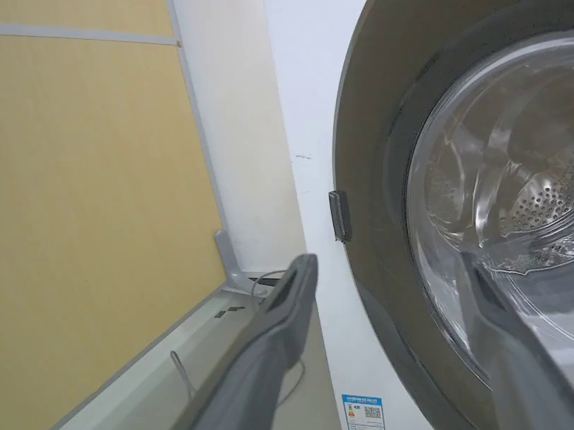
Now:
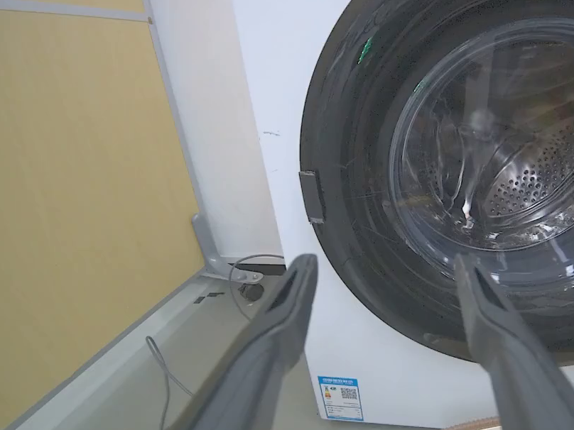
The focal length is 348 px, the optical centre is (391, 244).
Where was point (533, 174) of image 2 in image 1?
[554, 191]
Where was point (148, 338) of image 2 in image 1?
[171, 352]
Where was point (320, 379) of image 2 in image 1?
[343, 398]
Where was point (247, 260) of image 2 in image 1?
[269, 275]
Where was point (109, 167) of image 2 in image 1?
[138, 186]
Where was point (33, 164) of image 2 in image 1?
[66, 185]
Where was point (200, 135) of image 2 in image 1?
[224, 153]
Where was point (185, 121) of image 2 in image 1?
[209, 141]
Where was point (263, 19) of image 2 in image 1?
[292, 47]
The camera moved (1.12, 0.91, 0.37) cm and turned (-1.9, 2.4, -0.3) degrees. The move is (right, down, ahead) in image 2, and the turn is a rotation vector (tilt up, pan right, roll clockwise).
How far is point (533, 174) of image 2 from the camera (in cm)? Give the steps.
In image 1: (554, 191)
Lens distortion: small
Without the rotation = (554, 191) rotated by (1.9, -2.4, 0.3) degrees = (538, 181)
Parallax in y = 181 - 174 = 7 px, too small to triangulate
Depth ≈ 42.6 cm
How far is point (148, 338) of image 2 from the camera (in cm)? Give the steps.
In image 1: (171, 352)
Lens distortion: small
Without the rotation = (171, 352) rotated by (1.9, -2.4, 0.3) degrees = (152, 341)
Parallax in x = 152 - 148 = 4 px, too small to triangulate
Depth ≈ 89.9 cm
